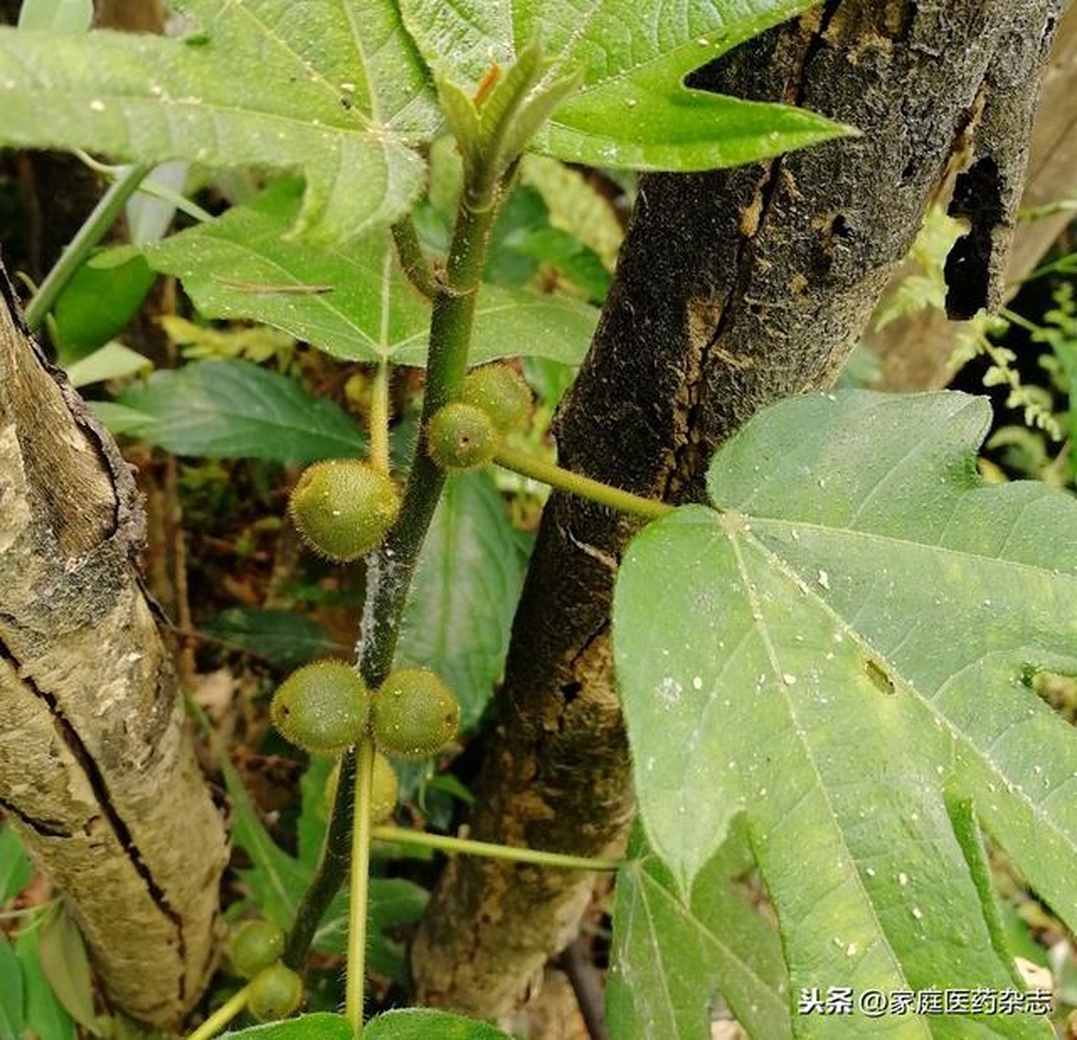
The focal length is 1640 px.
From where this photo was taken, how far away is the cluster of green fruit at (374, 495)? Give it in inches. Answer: Approximately 8.4 inches.
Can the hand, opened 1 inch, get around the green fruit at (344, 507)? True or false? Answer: True.
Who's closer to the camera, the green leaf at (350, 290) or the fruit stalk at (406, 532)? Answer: The fruit stalk.
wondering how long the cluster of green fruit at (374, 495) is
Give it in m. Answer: Approximately 0.035 metres.
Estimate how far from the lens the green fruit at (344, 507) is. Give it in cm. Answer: Approximately 21.1 centimetres.
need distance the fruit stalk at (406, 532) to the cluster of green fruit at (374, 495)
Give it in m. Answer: Approximately 0.010 metres.
